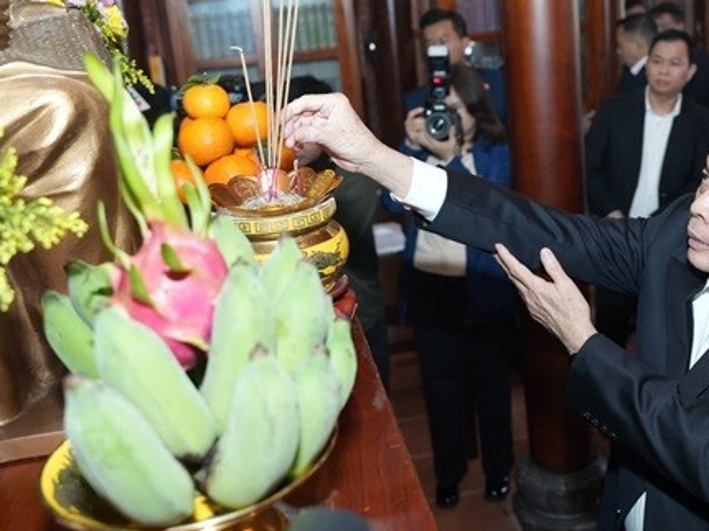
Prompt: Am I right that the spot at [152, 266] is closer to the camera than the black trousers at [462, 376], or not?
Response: yes

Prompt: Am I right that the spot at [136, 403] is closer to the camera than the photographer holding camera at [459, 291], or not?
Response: yes

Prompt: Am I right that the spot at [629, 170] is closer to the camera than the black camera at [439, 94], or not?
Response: no

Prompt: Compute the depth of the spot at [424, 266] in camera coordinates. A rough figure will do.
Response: Approximately 10 feet.

